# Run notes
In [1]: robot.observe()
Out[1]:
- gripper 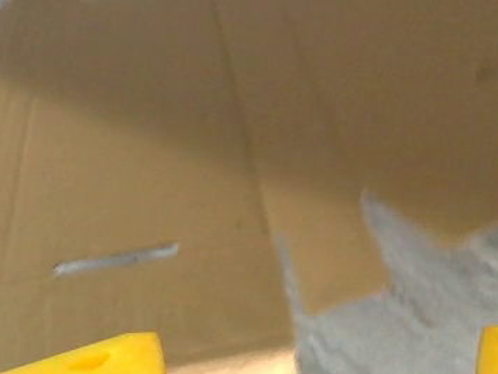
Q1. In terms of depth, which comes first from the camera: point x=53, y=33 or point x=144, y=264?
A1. point x=144, y=264

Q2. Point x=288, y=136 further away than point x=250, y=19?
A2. No

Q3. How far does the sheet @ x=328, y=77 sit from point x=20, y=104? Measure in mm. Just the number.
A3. 190

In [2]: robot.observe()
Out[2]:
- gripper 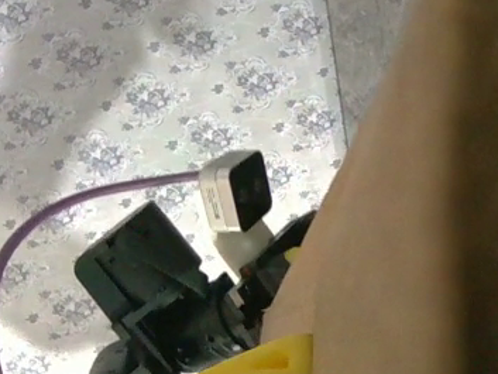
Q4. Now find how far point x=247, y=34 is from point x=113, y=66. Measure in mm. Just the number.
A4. 159

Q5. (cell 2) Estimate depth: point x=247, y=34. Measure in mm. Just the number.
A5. 653

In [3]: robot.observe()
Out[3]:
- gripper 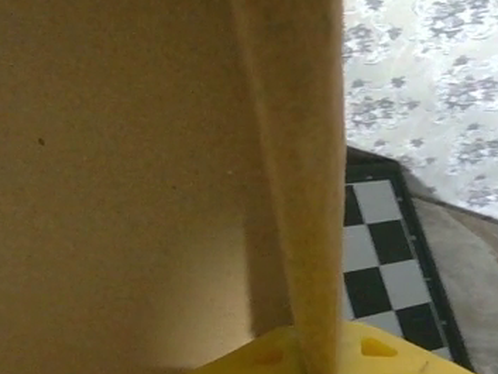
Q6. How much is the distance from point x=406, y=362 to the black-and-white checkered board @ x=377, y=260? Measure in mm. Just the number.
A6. 419

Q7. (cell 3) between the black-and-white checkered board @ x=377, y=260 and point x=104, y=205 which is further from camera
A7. black-and-white checkered board @ x=377, y=260

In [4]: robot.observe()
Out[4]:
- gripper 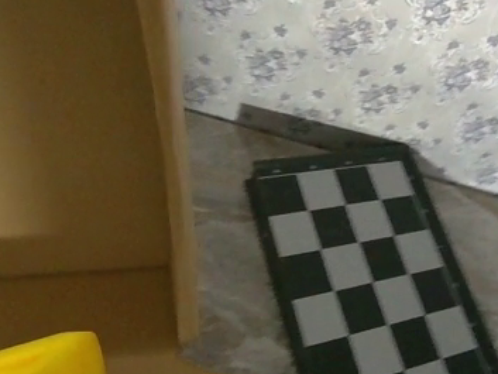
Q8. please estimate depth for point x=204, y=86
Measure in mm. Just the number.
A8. 562

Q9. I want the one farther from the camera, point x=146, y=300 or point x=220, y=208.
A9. point x=220, y=208

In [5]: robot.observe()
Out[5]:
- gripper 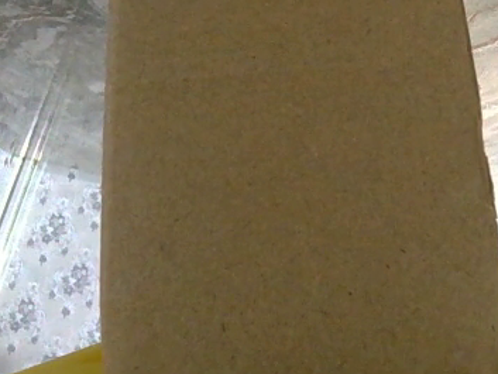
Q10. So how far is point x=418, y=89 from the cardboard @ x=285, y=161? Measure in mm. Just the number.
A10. 21

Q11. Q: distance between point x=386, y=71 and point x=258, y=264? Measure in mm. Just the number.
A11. 31

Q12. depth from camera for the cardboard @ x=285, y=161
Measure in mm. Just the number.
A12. 73

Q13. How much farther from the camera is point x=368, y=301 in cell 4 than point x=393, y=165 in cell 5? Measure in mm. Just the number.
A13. 420

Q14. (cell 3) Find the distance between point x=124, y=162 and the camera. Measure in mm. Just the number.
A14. 89

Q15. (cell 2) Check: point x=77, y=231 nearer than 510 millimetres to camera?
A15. No

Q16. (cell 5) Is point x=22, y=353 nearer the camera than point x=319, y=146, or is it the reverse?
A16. point x=319, y=146

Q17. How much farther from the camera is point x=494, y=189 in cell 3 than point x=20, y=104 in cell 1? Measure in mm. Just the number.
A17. 200

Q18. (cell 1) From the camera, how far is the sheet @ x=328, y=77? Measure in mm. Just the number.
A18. 343

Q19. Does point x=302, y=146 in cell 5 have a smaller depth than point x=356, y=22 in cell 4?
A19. Yes

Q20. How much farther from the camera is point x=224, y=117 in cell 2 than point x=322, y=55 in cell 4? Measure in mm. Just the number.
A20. 171

